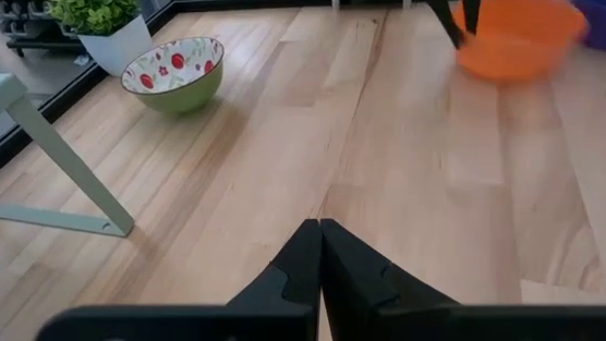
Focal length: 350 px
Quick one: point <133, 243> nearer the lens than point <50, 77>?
yes
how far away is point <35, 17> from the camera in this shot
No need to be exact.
274 centimeters
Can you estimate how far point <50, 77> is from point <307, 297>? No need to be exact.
321 centimeters
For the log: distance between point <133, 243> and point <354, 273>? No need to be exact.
27 centimeters
